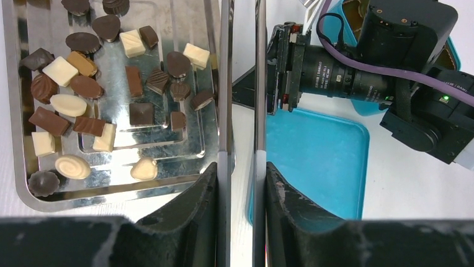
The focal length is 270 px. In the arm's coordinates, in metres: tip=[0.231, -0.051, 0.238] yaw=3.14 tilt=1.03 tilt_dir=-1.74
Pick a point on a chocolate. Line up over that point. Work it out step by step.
Chocolate: pixel (44, 119)
Where the gripper would land: (199, 166)
Gap right in the picture ≈ -0.181 m
Gap up in the picture ≈ 0.056 m
Picture right, in the arm's axes = (cos(yaw), sin(yaw)) = (cos(3.14), sin(3.14)) = (-1.000, 0.002)
Picture up, in the arm's axes = (-sin(yaw), cos(yaw)) = (-0.002, -1.000)
Move = gap right × picture right + gap up × picture up = -0.181 × (-1.000, 0.002) + 0.056 × (-0.002, -1.000) = (0.181, -0.056) m
New position = tip + move = (0.231, -0.051) + (0.181, -0.056) = (0.412, -0.107) m
Distance to move = √(0.181² + (-0.056)²) = 0.189 m
Lined up before the move (within 0.02 m)? 0.189 ≥ 0.02, so no
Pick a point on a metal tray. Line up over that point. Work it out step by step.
Metal tray: pixel (176, 7)
Where the gripper would land: (199, 166)
Gap right in the picture ≈ -0.036 m
Gap up in the picture ≈ 0.224 m
Picture right, in the arm's axes = (cos(yaw), sin(yaw)) = (cos(3.14), sin(3.14)) = (-1.000, 0.002)
Picture up, in the arm's axes = (-sin(yaw), cos(yaw)) = (-0.002, -1.000)
Move = gap right × picture right + gap up × picture up = -0.036 × (-1.000, 0.002) + 0.224 × (-0.002, -1.000) = (0.036, -0.224) m
New position = tip + move = (0.231, -0.051) + (0.036, -0.224) = (0.267, -0.275) m
Distance to move = √(0.036² + (-0.224)²) = 0.227 m
Lined up before the move (within 0.02 m)? 0.227 ≥ 0.02, so no
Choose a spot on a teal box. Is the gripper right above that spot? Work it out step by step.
Teal box: pixel (350, 7)
Where the gripper would land: (199, 166)
Gap right in the picture ≈ 0.218 m
Gap up in the picture ≈ 0.237 m
Picture right, in the arm's axes = (cos(yaw), sin(yaw)) = (cos(3.14), sin(3.14)) = (-1.000, 0.002)
Picture up, in the arm's axes = (-sin(yaw), cos(yaw)) = (-0.002, -1.000)
Move = gap right × picture right + gap up × picture up = 0.218 × (-1.000, 0.002) + 0.237 × (-0.002, -1.000) = (-0.218, -0.237) m
New position = tip + move = (0.231, -0.051) + (-0.218, -0.237) = (0.013, -0.288) m
Distance to move = √((-0.218)² + (-0.237)²) = 0.322 m
Lined up (within 0.02 m)? 0.322 ≥ 0.02, so no
